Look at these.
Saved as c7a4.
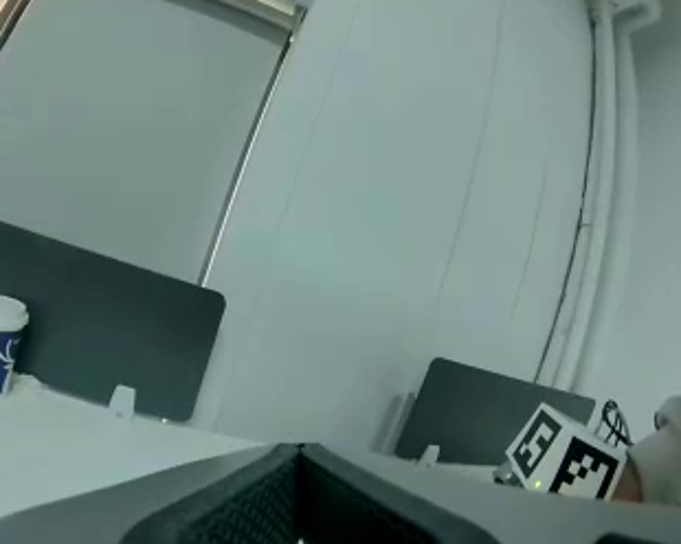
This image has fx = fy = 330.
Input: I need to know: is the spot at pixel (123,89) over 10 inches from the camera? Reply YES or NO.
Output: YES
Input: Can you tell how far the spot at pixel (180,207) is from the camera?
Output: 27.7 inches
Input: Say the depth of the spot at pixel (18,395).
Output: 13.8 inches
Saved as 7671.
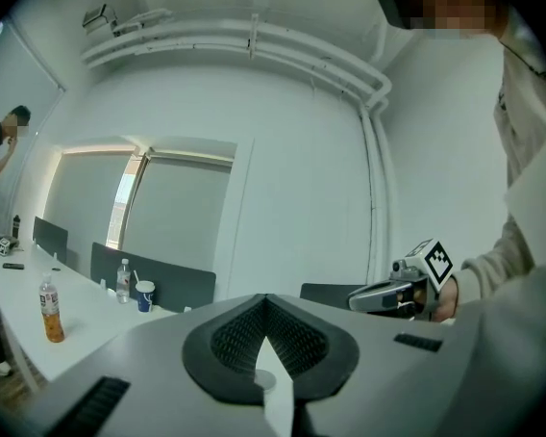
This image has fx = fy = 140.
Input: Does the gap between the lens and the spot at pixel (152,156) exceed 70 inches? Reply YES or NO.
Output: NO
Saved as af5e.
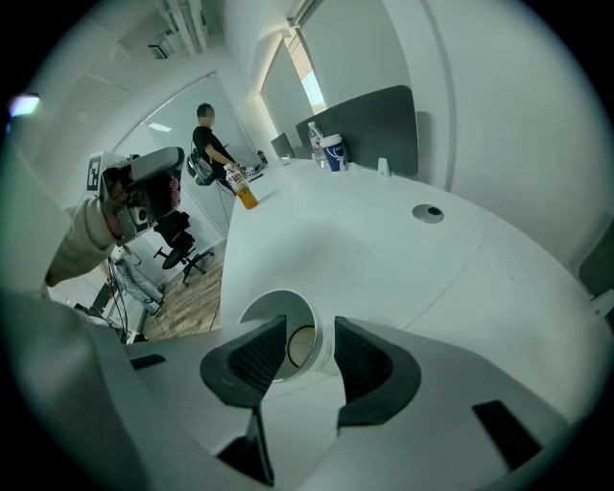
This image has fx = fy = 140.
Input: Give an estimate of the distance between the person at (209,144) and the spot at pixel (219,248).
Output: 62.3 inches
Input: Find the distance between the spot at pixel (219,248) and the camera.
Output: 85.7 inches
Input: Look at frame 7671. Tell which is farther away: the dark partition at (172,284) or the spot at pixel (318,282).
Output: the spot at pixel (318,282)
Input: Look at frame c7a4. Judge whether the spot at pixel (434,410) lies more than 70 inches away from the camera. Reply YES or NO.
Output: NO
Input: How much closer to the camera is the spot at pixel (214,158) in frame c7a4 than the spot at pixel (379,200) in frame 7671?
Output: 11.5 inches
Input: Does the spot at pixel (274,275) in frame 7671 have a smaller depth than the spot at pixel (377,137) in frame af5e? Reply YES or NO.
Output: NO
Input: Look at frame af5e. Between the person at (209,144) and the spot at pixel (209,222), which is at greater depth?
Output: the spot at pixel (209,222)
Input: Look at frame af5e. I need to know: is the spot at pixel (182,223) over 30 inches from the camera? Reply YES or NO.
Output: YES
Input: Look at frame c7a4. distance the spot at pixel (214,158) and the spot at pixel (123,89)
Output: 11.1 inches
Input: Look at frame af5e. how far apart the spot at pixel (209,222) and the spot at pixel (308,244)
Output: 95.7 inches
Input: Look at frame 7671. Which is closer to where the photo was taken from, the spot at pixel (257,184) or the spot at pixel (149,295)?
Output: the spot at pixel (149,295)
